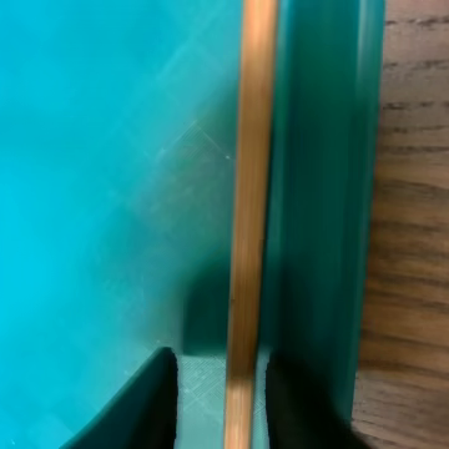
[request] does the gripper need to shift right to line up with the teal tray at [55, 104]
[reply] no
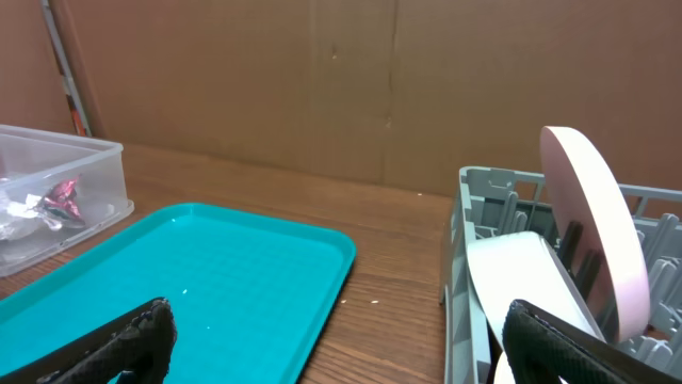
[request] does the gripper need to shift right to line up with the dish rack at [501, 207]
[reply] yes
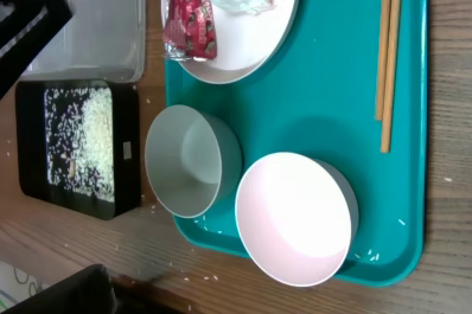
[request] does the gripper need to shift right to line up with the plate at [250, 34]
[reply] no
